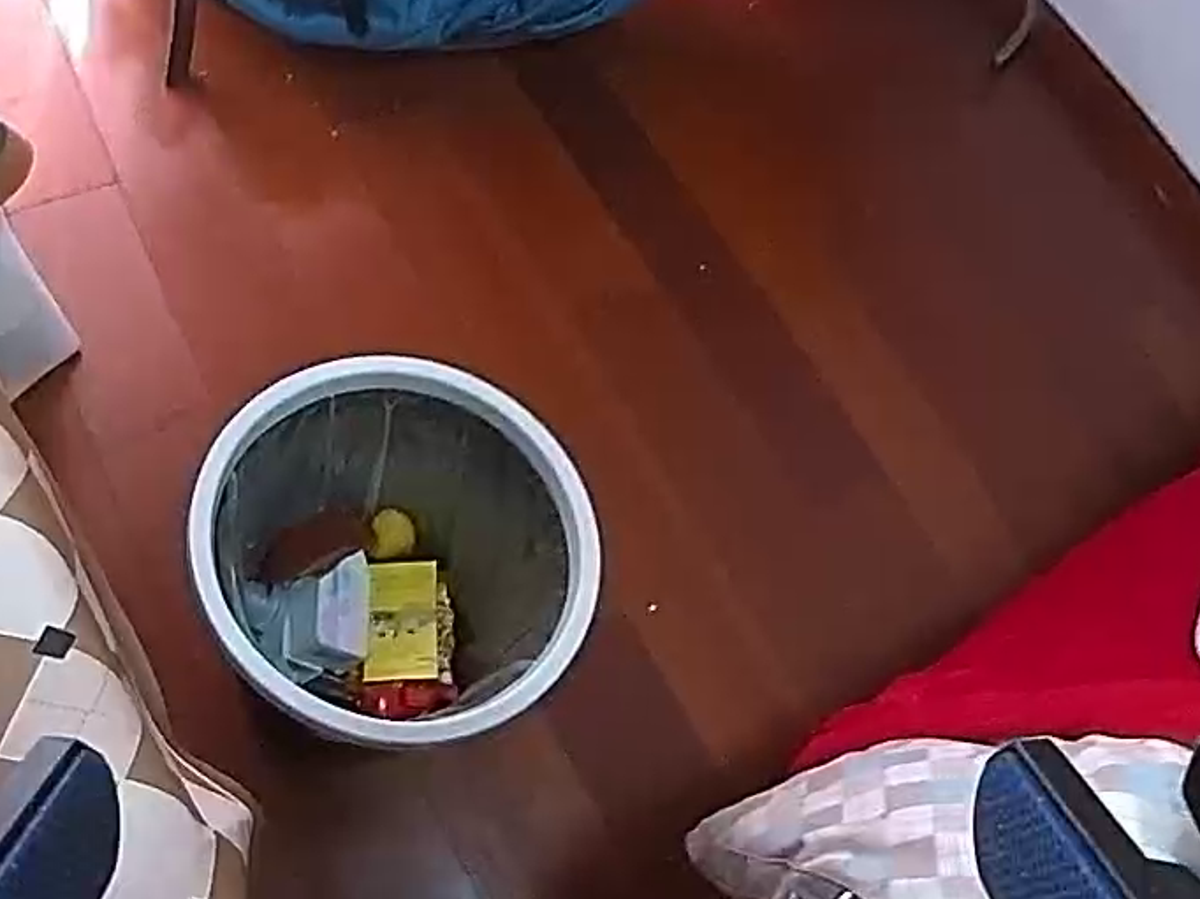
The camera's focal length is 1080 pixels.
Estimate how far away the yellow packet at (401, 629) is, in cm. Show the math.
Real size: about 9.1 cm
Edge pixels: (399, 561), (404, 679)
Apparent size = sqrt((404 - 399)^2 + (679 - 561)^2) = 118 px
Depth = focal length * real size / apparent size = 1080 * 9.1 / 118 = 83.3 cm
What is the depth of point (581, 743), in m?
0.91
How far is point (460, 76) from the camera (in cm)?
124.4
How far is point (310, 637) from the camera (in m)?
0.77
